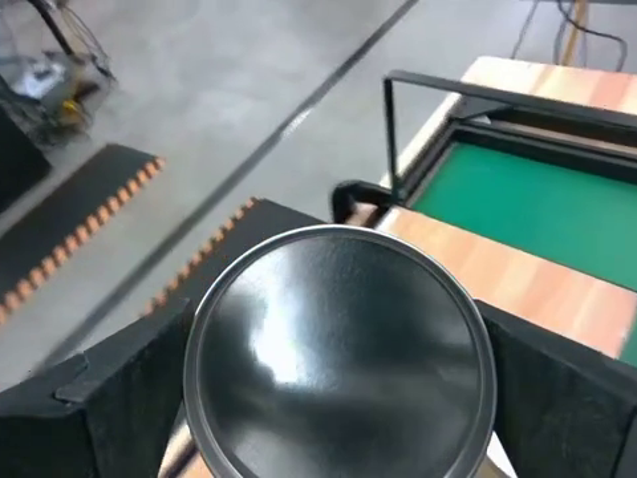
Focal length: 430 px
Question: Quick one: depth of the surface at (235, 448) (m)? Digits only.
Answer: 0.091

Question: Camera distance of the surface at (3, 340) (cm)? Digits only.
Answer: 153.1

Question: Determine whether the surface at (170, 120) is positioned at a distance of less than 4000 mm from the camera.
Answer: yes

